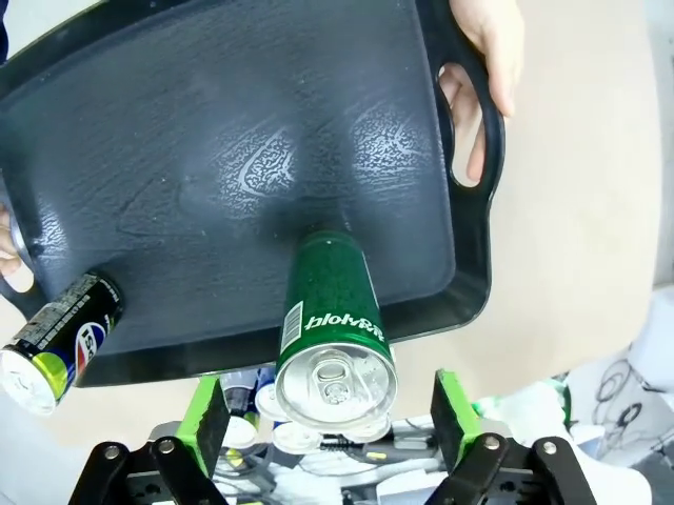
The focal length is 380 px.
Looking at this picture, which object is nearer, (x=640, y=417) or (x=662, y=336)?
(x=662, y=336)

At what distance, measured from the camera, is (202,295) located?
0.303m

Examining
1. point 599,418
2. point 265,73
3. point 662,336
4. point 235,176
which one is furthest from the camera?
point 599,418

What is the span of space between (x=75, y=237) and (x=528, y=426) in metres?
0.771

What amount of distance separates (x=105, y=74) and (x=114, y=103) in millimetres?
27

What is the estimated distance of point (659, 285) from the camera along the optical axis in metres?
1.574

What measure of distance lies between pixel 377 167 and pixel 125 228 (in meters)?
0.206

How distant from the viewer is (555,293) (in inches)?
19.19

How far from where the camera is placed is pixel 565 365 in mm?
542

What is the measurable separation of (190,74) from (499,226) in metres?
0.382

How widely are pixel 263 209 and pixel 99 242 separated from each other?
148mm

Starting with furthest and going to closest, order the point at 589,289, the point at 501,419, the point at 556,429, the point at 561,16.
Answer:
the point at 501,419 > the point at 556,429 > the point at 589,289 > the point at 561,16

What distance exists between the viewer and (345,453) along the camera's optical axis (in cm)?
77.3

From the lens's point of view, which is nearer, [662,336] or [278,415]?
[278,415]

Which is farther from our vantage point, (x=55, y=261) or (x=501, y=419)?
(x=501, y=419)

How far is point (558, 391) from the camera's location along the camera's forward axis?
718 mm

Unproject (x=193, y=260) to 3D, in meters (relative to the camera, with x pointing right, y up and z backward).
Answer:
(-0.116, 0.002, -0.292)

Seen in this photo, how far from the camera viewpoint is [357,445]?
0.729 m

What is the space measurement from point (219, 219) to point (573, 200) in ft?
1.421

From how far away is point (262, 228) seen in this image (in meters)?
0.286

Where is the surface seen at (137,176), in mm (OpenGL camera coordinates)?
(-156, 67, -265)

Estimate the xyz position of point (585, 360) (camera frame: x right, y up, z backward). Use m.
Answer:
(0.421, -0.167, -0.543)

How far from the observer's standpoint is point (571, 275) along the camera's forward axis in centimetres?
47.8
